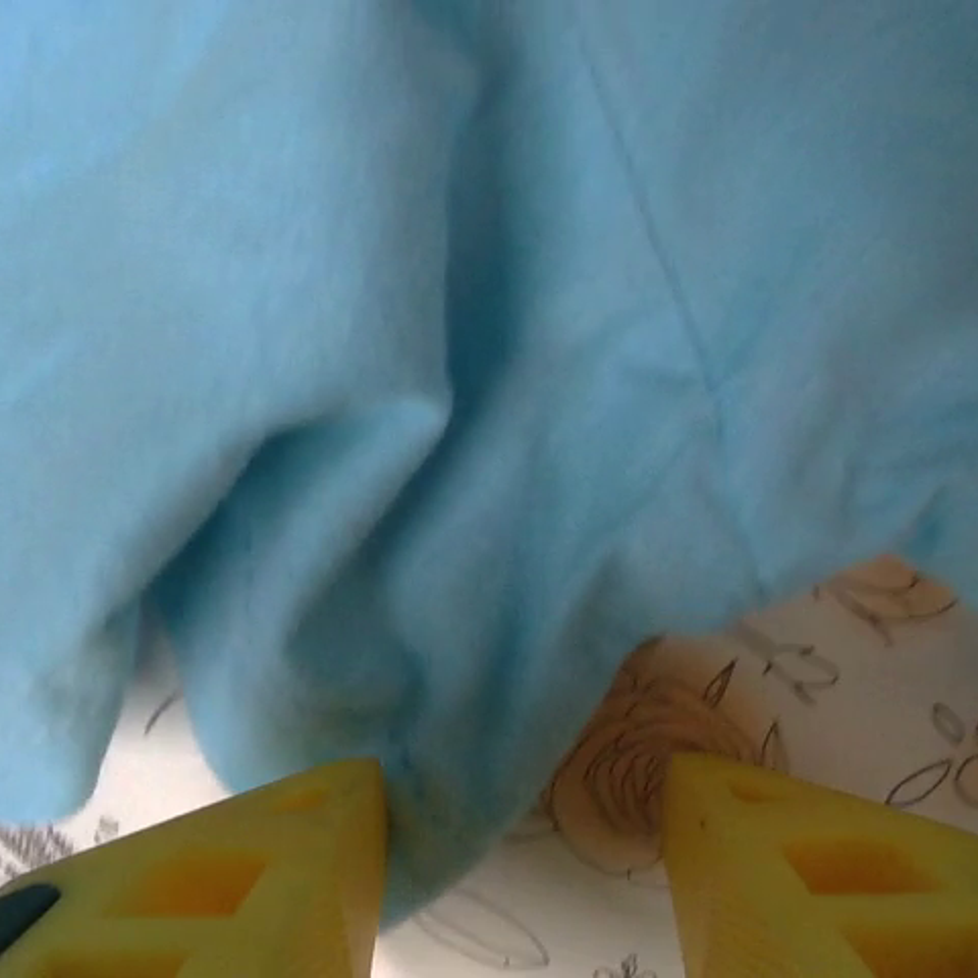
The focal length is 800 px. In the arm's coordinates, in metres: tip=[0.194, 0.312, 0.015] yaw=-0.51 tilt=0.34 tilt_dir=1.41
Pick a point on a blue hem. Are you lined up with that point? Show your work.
Blue hem: pixel (449, 673)
Where the gripper would land: (527, 780)
Offset right in the picture ≈ -0.009 m
Offset up in the picture ≈ 0.014 m
Picture right, in the arm's axes = (cos(yaw), sin(yaw)) = (cos(-0.51), sin(-0.51)) = (0.873, -0.488)
Picture up, in the arm's axes = (-sin(yaw), cos(yaw)) = (0.488, 0.873)
Move = offset right · picture right + offset up · picture up = -0.009 · (0.873, -0.488) + 0.014 · (0.488, 0.873) = (-0.001, 0.017) m
New position = tip + move = (0.194, 0.312) + (-0.001, 0.017) = (0.193, 0.329) m
Length of the move = √((-0.001)² + 0.017²) = 0.017 m
Lined up (within 0.02 m)? 0.017 < 0.02, so yes
